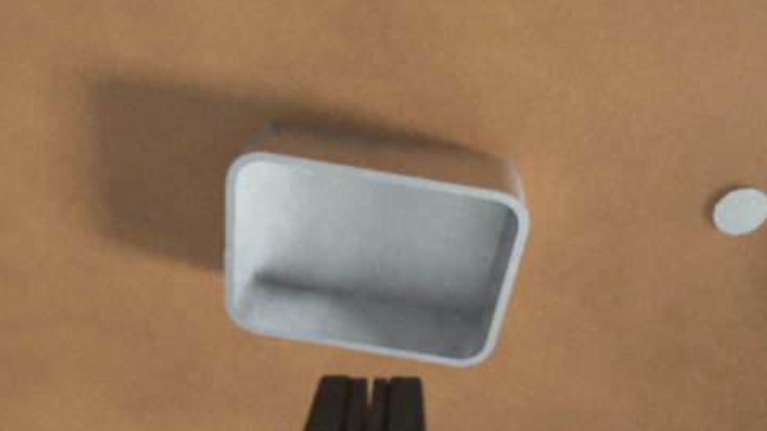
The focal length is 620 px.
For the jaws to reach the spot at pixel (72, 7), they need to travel 11 centimetres left, 4 centimetres up and 14 centimetres forward.
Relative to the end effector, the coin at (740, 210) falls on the right.
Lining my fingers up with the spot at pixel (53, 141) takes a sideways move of 13 centimetres left.
